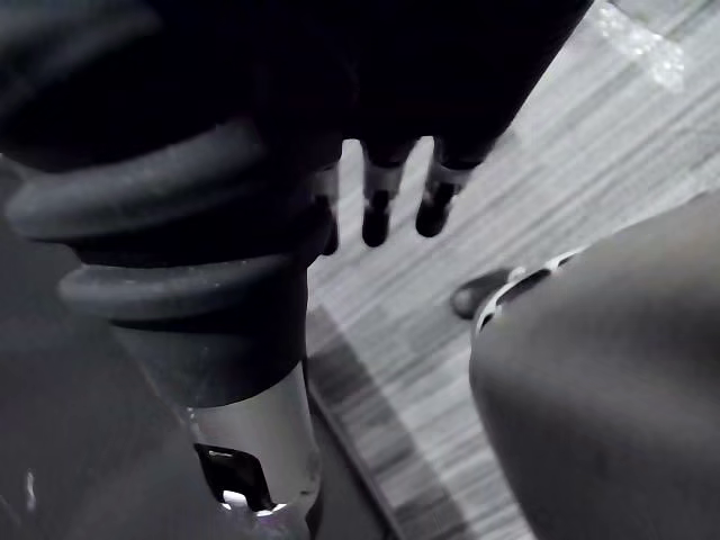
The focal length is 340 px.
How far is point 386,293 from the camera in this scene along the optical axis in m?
0.607

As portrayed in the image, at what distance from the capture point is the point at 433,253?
1.929 ft

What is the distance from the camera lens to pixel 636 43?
520 millimetres

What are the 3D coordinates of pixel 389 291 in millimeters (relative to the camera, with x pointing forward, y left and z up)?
(604, -70, -17)

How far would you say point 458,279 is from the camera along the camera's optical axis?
0.573 metres

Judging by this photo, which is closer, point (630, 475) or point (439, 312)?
point (630, 475)

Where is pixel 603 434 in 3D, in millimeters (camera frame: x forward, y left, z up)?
(119, -89, -54)

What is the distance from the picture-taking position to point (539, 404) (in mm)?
149

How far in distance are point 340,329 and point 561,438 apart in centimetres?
50.2

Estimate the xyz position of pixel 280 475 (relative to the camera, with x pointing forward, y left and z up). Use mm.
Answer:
(86, 17, -49)

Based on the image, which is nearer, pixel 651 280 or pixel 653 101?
pixel 651 280

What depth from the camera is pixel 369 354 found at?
0.606 m

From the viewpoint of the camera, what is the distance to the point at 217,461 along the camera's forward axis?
77 millimetres

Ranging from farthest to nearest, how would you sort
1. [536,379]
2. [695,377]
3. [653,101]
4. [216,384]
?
[653,101]
[536,379]
[695,377]
[216,384]

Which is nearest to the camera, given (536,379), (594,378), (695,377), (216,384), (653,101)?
(216,384)

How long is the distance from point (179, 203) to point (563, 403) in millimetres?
149

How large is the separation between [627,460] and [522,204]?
52.3 centimetres

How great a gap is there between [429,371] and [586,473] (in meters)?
0.461

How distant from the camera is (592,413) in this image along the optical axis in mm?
118

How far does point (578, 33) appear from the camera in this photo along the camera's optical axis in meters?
0.546

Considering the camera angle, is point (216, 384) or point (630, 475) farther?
point (630, 475)

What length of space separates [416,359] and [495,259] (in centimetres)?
21.2

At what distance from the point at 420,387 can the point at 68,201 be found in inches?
22.98
